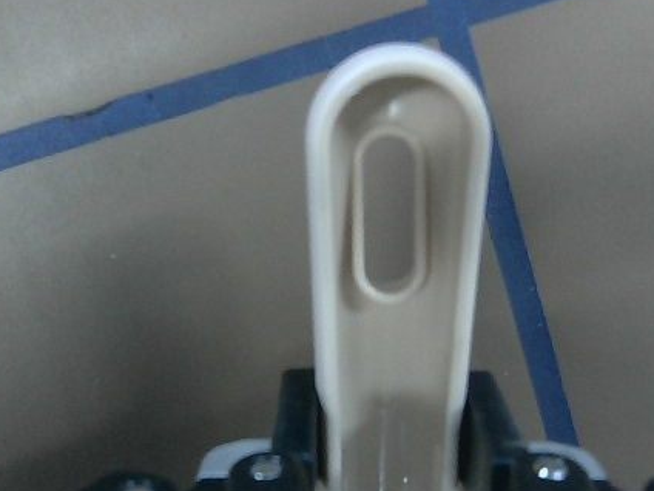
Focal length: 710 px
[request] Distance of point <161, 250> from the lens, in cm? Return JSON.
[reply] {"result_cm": 21.7}
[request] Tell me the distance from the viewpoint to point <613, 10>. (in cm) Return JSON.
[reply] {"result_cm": 21.5}
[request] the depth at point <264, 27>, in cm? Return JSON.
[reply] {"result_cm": 21.2}
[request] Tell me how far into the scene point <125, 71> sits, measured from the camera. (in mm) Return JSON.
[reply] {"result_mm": 212}
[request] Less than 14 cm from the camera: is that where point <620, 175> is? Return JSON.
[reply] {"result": false}
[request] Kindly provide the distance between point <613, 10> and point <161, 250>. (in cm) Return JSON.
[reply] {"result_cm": 15.5}
